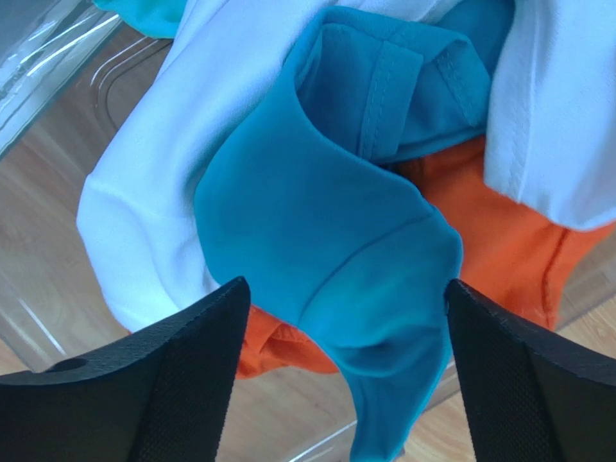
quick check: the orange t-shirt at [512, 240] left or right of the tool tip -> right
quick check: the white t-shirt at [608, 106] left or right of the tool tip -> right
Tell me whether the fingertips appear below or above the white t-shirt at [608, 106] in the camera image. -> below
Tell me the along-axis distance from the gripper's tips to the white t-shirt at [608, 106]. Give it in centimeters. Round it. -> 4 cm
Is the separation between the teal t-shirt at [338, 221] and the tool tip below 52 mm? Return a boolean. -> true
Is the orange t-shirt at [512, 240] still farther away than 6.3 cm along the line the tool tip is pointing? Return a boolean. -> false
